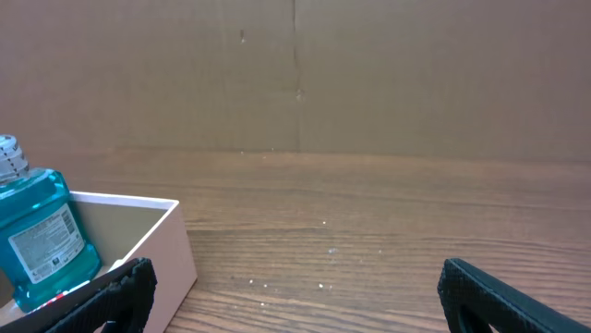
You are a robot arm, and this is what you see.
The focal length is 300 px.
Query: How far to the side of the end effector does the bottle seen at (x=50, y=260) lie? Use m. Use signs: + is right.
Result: -0.238
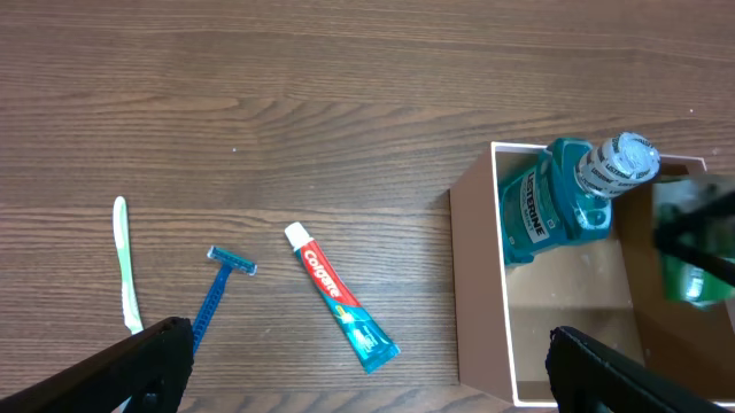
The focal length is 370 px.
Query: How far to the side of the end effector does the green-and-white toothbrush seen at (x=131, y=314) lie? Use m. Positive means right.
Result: -0.196
